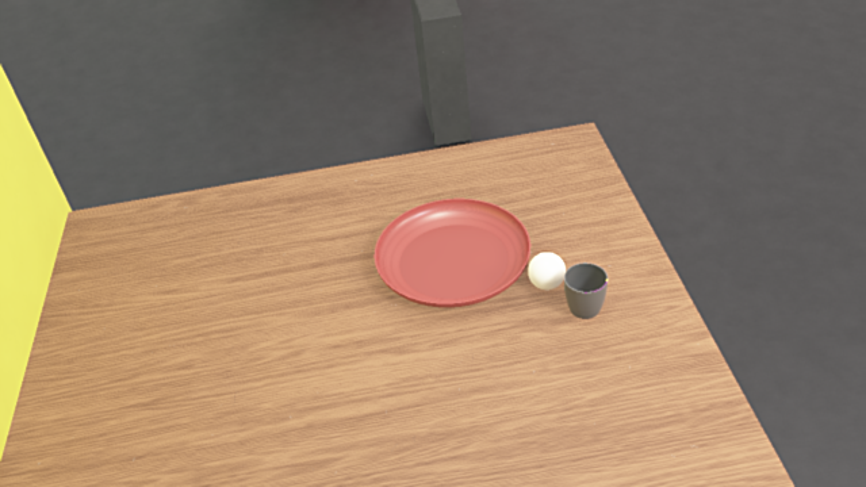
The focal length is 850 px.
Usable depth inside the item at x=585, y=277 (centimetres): 4.4
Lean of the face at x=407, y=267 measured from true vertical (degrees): 90
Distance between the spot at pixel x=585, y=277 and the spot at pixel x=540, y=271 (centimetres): 5.1
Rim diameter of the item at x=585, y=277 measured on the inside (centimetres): 4.5
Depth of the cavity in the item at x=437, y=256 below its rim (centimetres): 2.1
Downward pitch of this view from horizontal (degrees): 41
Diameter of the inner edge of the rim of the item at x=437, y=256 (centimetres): 18.5
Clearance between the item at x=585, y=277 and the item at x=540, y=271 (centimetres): 1.3
